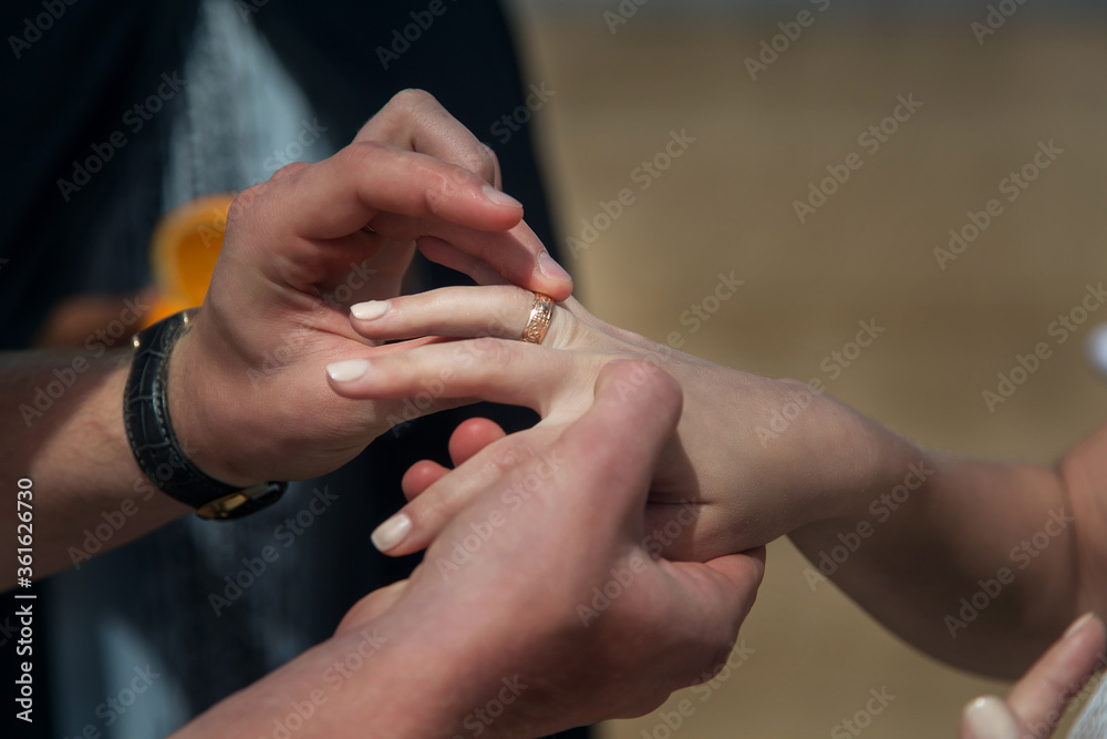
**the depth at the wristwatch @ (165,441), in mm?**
364mm.

